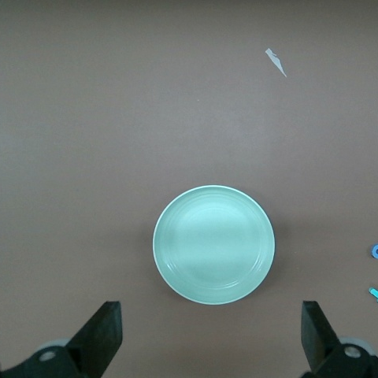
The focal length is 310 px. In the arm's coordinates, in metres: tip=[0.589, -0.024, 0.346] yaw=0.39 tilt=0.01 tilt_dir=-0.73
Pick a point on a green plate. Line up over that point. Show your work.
Green plate: pixel (213, 245)
Going straight down, the gripper lands at: (224, 208)
Gap right in the picture ≈ -0.019 m
Gap up in the picture ≈ -0.062 m
Picture right, in the arm's axes = (cos(yaw), sin(yaw)) = (cos(0.39), sin(0.39)) = (0.925, 0.380)
Picture up, in the arm's axes = (-sin(yaw), cos(yaw)) = (-0.380, 0.925)
Move = gap right * picture right + gap up * picture up = -0.019 * (0.925, 0.380) + (-0.062) * (-0.380, 0.925) = (0.006, -0.065) m
Target = tip + move = (0.589, -0.024) + (0.006, -0.065) = (0.595, -0.089) m
Length of the move = sqrt(0.006^2 + (-0.065)^2) = 0.065 m
Lined up already (within 0.02 m)? 0.065 >= 0.02, so no
